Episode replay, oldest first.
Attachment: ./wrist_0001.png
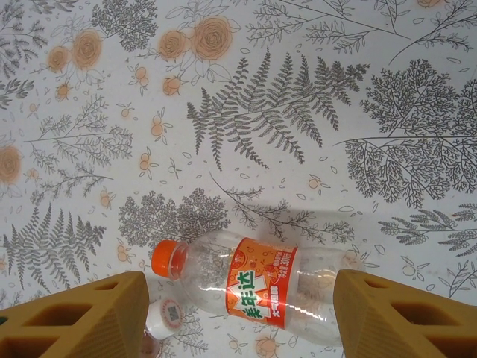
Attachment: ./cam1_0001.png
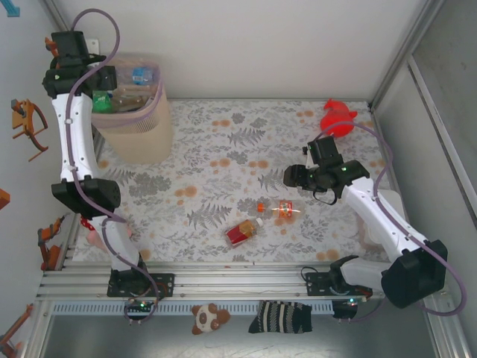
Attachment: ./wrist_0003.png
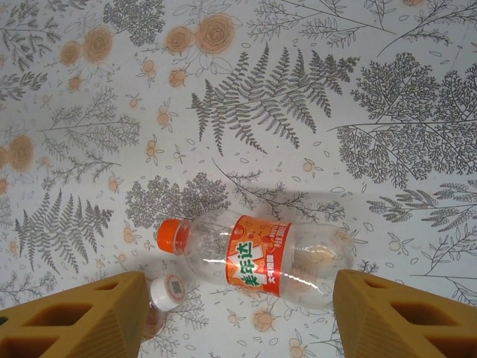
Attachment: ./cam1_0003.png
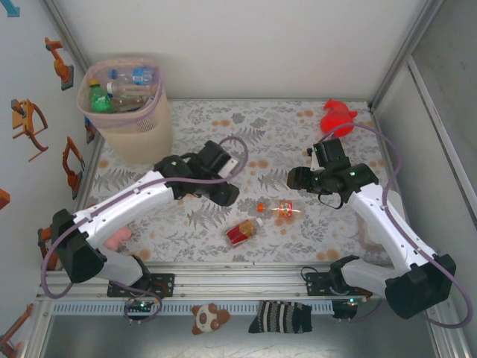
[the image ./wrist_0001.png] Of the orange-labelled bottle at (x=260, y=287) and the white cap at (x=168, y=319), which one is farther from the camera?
The white cap.
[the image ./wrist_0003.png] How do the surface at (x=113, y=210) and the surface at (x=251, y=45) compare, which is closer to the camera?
The surface at (x=251, y=45).
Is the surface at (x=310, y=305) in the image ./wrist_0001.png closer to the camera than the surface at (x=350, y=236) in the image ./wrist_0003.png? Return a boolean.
True
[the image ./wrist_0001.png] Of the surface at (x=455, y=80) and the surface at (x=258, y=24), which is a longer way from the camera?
The surface at (x=258, y=24).
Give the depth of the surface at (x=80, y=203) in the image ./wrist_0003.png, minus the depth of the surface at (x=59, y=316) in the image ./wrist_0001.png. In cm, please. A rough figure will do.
27 cm.
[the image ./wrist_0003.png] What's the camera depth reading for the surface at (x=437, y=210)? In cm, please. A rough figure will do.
23 cm.
